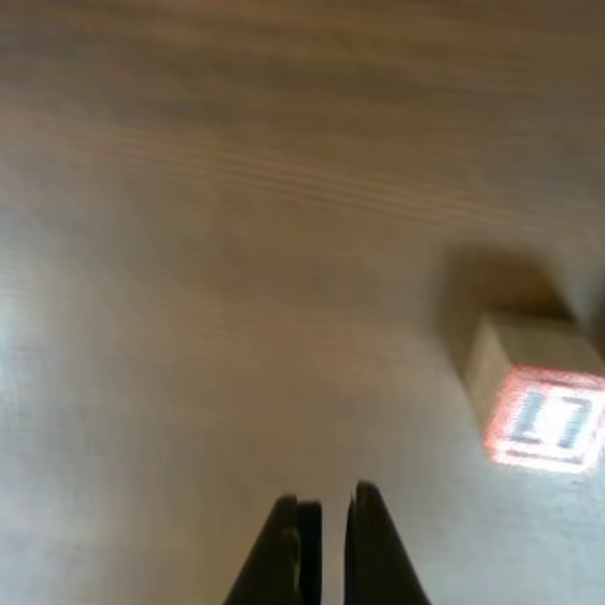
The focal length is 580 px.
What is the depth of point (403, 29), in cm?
14.3
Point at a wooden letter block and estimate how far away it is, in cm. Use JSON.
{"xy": [538, 376], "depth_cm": 15.5}
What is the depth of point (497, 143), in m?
0.154
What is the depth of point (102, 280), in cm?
17.9
